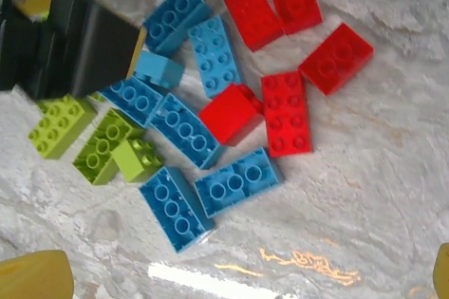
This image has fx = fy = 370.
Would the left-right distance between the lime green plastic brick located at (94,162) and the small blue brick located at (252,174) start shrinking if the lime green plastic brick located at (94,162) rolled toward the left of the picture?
no
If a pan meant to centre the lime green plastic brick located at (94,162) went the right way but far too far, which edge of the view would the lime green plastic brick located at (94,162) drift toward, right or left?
right
